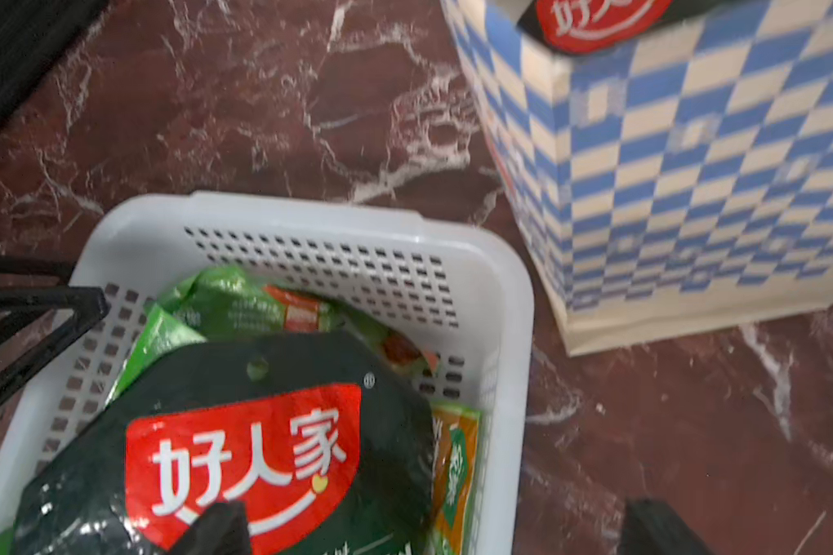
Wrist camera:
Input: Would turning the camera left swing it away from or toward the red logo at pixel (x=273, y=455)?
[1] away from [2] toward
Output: 2
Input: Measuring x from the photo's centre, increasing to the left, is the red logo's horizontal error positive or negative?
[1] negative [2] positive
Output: 2
